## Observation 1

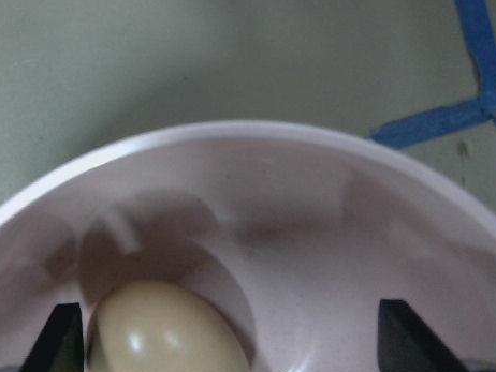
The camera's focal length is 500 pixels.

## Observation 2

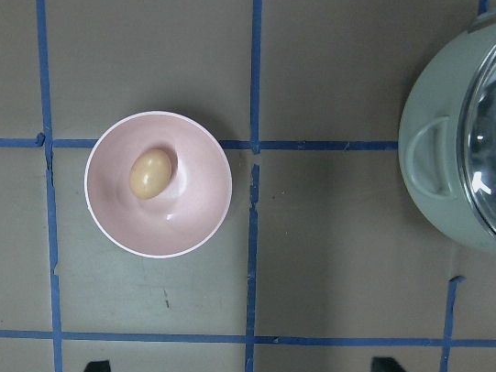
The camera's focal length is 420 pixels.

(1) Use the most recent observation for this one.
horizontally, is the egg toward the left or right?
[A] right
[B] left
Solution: [B]
